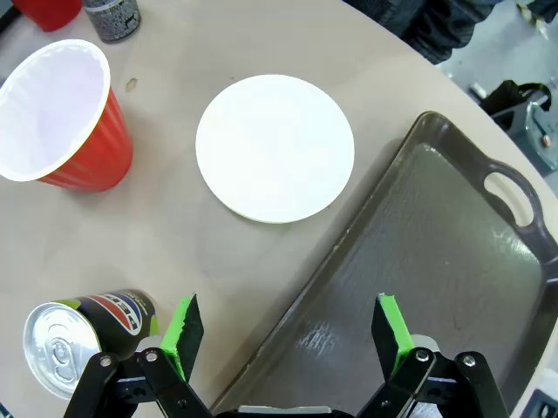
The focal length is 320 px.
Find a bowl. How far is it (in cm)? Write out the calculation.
Location: (275, 146)
Edges: (195, 149), (354, 149)
Apparent size = 354 - 195 = 159 px
Real size ≈ 11.2 cm
Distance = focal length × real size / apparent size = 320 × 11.2 / 159 = 22.5 cm
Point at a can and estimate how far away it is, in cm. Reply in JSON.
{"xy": [83, 340], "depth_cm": 12.0}
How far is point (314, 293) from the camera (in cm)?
24.7
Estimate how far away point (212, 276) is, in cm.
24.4
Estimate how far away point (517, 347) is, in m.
0.27
